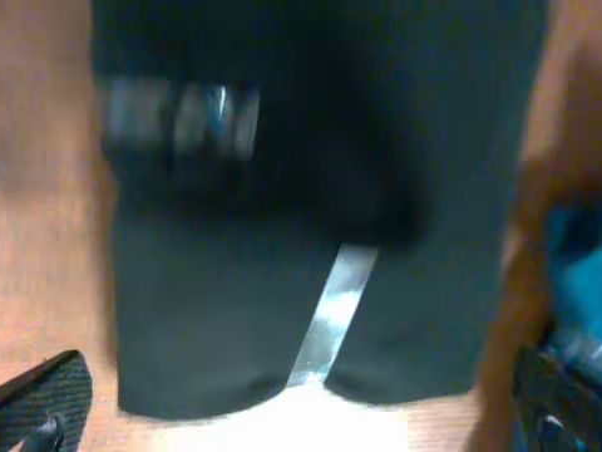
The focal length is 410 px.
side-to-side offset of the black garment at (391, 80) from fingertips
Report lengths in meters.
0.038 metres to the right
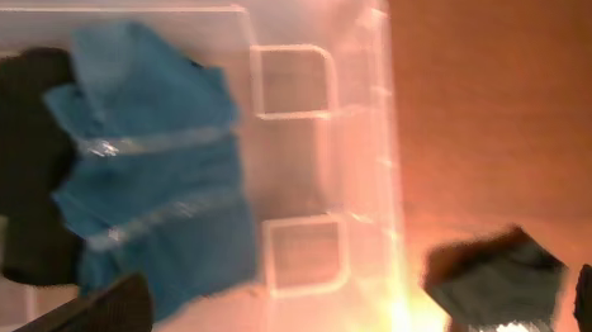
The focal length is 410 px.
side-to-side offset of the teal garment at (150, 197) from fingertips
Report lengths in meters.
0.155 metres to the left
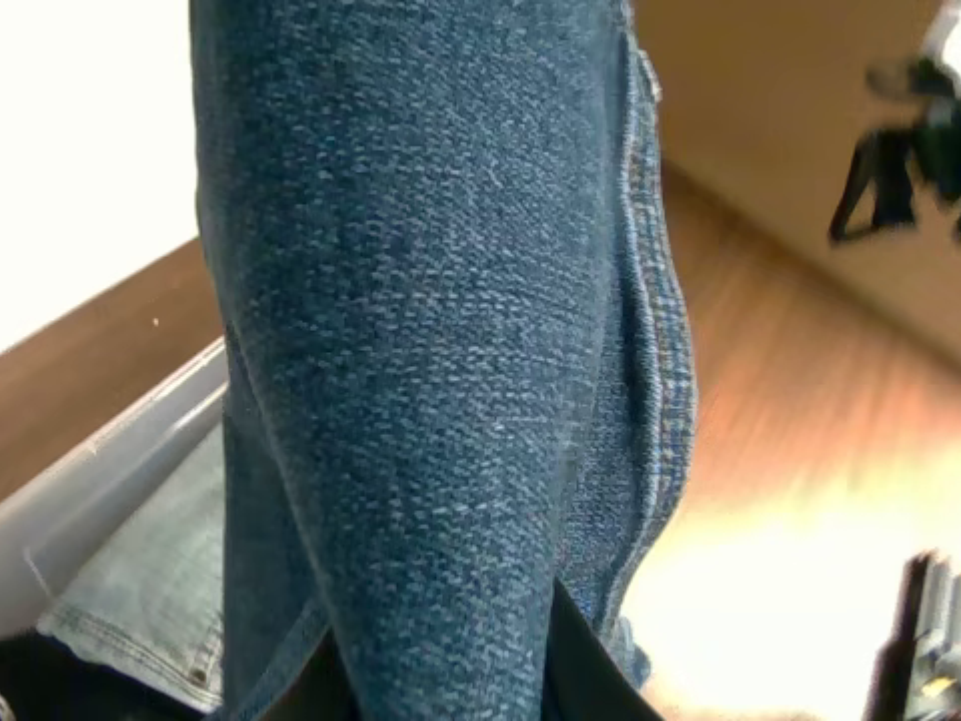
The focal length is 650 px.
side-to-side offset of the black garment at (55, 687) from fingertips
Report lengths in meters.
0.215 metres to the left
